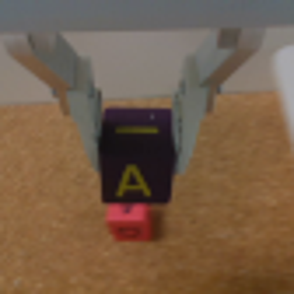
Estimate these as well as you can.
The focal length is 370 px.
From the image, the width of the purple block at 138,155 is estimated at 1.3 inches.
Looking at the purple block at 138,155 and the small red cube at 127,222, the camera sits closer to the purple block.
The actual length of the purple block at 138,155 is close to 1.8 inches.
